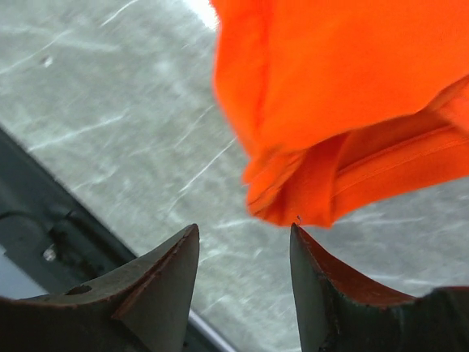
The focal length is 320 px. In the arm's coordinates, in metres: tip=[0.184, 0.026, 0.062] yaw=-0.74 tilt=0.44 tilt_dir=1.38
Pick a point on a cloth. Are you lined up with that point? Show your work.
Cloth: pixel (358, 103)
Going straight down, the gripper lands at: (250, 217)
Gap right in the picture ≈ 0.043 m
Gap up in the picture ≈ 0.063 m
Picture right, in the arm's axes = (cos(yaw), sin(yaw)) = (cos(-0.74), sin(-0.74)) = (0.738, -0.674)
Picture up, in the arm's axes = (-sin(yaw), cos(yaw)) = (0.674, 0.738)
Move = gap right × picture right + gap up × picture up = 0.043 × (0.738, -0.674) + 0.063 × (0.674, 0.738) = (0.074, 0.018) m
Goal = tip + move = (0.184, 0.026) + (0.074, 0.018) = (0.258, 0.044) m
Length of the move = √(0.074² + 0.018²) = 0.076 m
Lined up (within 0.02 m)? 0.076 ≥ 0.02, so no
